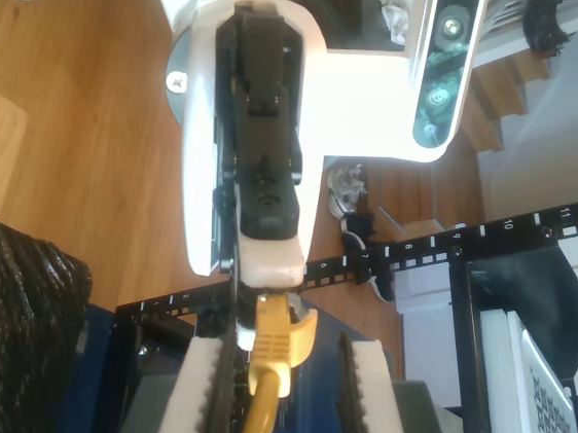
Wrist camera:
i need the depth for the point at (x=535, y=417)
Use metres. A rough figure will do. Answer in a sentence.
Seen from the camera, the point at (x=535, y=417) lies at a depth of 0.52 metres.
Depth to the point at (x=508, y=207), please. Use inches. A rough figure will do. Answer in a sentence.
Measured from the camera, the point at (x=508, y=207) is 136 inches away.
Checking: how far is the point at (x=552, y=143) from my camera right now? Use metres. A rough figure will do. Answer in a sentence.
Measured from the camera, the point at (x=552, y=143) is 3.48 metres away.
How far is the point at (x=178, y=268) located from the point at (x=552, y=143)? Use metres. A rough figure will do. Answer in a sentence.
Taking depth into account, the point at (x=178, y=268) and the point at (x=552, y=143) are 2.37 metres apart.
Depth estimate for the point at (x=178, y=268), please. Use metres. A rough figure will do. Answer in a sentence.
The distance between the lens and the point at (x=178, y=268) is 2.06 metres.
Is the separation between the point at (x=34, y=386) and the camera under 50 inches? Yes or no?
Yes
